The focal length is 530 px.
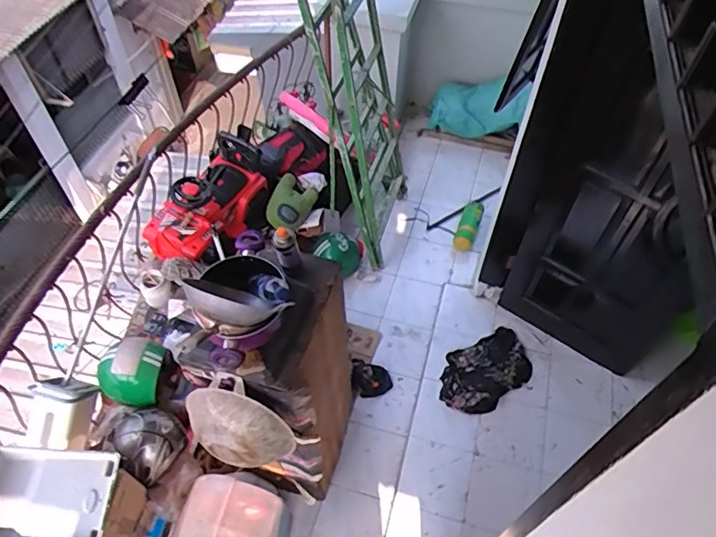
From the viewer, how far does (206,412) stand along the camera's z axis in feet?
4.658

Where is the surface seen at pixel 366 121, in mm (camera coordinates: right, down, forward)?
(40, -725, 2612)

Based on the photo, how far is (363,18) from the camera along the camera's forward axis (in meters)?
2.189

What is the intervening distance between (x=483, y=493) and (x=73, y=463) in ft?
5.346

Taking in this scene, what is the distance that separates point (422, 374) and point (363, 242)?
0.802 meters

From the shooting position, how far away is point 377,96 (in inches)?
101.53

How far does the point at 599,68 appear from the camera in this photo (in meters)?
1.747

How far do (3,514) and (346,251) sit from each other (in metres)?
1.839

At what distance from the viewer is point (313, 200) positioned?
283.7 cm

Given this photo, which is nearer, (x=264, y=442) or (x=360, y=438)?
(x=264, y=442)

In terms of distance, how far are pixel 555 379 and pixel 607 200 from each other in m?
1.007

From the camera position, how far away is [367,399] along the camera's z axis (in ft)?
8.284

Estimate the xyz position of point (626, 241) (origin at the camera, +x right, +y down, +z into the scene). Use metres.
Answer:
(1.072, -0.110, 2.108)

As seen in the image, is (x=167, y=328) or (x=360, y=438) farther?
(x=360, y=438)

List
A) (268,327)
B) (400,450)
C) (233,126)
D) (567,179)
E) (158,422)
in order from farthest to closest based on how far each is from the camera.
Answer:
(233,126), (400,450), (567,179), (158,422), (268,327)

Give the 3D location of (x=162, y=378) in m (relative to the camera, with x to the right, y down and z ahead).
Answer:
(-0.740, 0.418, 2.002)

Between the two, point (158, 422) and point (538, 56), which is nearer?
point (158, 422)

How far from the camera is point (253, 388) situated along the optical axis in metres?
1.409

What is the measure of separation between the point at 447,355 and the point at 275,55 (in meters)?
1.757

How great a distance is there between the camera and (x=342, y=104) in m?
2.480

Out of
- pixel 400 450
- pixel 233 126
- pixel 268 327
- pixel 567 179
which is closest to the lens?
pixel 268 327

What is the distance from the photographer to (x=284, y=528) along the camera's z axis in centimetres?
222.2

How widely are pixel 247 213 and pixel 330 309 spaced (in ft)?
3.516
